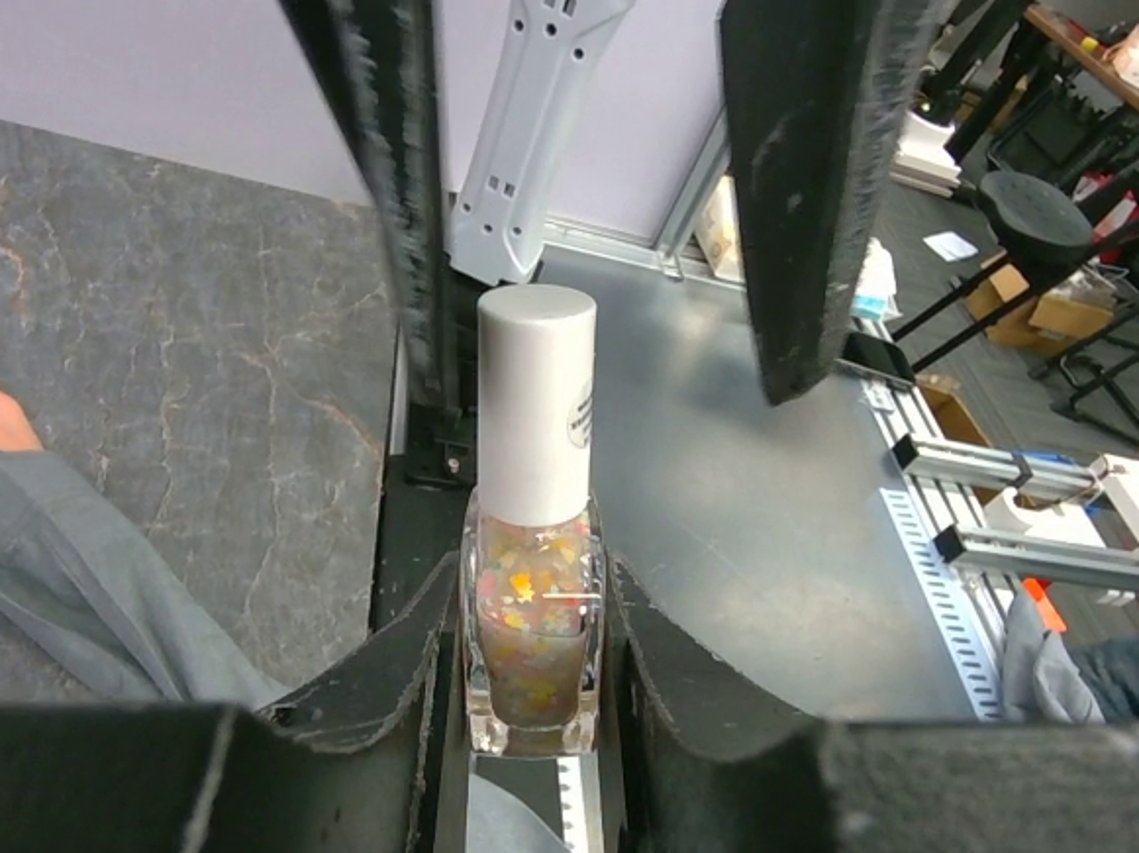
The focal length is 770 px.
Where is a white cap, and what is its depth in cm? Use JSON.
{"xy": [538, 328], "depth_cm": 9.5}
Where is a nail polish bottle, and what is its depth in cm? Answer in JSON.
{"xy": [532, 557], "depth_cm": 10.7}
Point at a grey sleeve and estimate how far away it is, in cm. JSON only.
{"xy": [32, 534], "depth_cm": 40.8}
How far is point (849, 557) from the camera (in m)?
0.66
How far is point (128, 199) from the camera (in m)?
0.67
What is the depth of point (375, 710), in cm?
7.9
